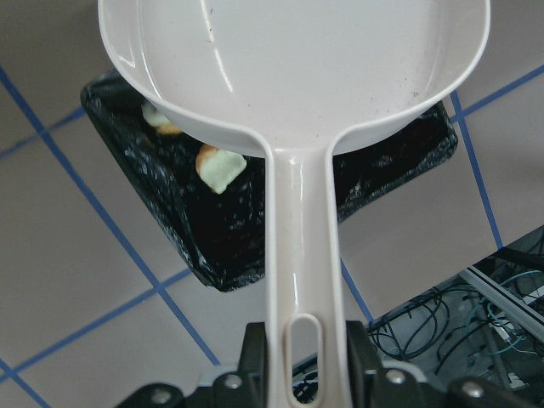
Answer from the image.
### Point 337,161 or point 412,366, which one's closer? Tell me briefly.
Point 412,366.

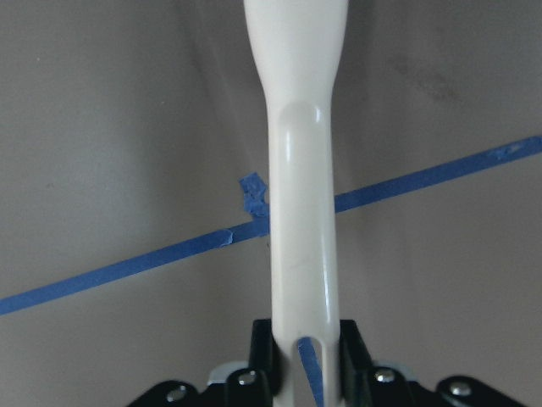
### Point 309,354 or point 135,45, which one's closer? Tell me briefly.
Point 135,45.

